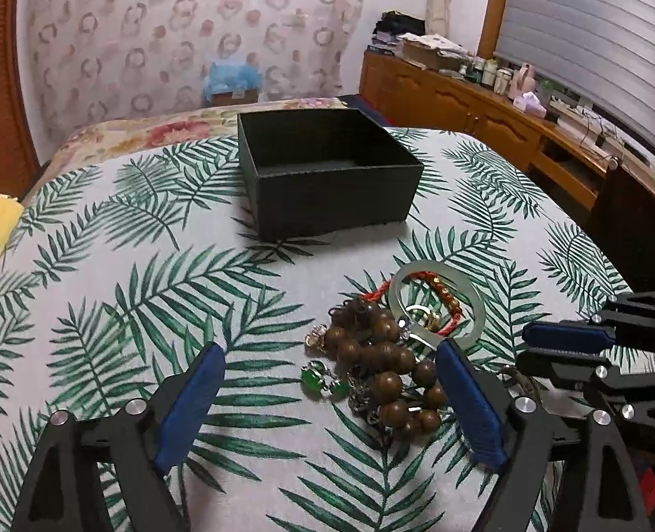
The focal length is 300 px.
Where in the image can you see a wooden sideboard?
[479,105]

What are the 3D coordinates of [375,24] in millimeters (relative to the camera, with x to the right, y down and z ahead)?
(355, -1817, 1720)

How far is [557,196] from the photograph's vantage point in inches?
42.30

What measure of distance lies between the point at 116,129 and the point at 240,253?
128.6cm

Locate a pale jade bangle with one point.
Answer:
(478, 302)

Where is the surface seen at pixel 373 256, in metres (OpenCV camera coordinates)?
(0.034, -0.007, 0.223)

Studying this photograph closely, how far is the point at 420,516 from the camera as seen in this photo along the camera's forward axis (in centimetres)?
10.4

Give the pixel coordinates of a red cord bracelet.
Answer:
[450, 295]

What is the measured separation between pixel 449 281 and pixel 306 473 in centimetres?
16.1

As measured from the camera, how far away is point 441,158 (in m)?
0.362

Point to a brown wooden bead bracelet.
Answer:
[381,361]

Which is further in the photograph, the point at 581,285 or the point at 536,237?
the point at 536,237

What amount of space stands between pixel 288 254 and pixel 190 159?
0.187 m

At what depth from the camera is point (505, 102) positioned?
115.0cm

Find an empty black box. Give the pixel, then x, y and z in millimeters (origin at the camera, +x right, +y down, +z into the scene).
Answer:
[332,174], at (3, -60, 194)

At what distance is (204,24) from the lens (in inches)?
52.77

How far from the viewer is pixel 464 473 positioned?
12.0cm

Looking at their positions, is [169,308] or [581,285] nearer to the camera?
[169,308]

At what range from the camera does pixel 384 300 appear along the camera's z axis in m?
0.196

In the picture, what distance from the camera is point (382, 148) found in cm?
26.4

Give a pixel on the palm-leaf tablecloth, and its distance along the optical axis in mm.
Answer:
(135, 282), 181 mm

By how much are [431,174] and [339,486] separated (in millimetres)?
320

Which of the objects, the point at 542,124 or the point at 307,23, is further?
the point at 307,23
